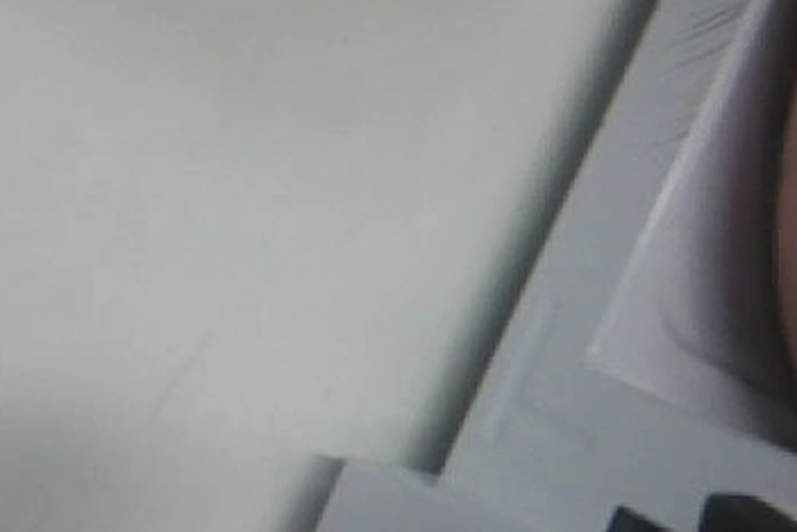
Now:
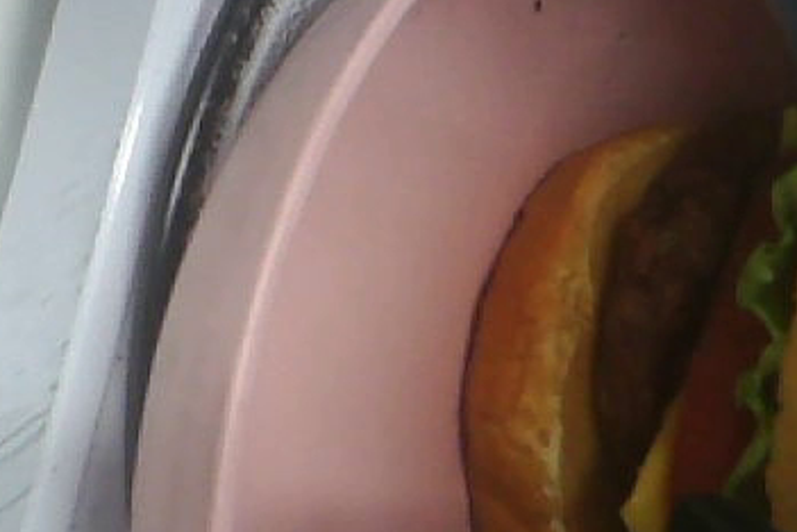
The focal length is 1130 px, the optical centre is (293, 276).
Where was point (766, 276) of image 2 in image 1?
out of view
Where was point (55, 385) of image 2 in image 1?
out of view
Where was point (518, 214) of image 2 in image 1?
out of view
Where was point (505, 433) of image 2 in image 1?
out of view
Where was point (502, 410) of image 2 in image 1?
out of view
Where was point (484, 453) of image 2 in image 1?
out of view
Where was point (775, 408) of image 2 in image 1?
out of view
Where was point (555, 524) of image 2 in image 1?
out of view
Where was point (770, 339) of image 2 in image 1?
out of view
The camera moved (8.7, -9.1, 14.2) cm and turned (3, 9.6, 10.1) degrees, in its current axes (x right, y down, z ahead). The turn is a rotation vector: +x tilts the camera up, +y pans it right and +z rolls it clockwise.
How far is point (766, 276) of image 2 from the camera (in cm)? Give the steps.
In image 1: out of view, so can't triangulate
Estimated depth ≈ 17.6 cm
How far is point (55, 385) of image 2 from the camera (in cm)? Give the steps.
In image 1: out of view, so can't triangulate
Estimated depth ≈ 15.2 cm
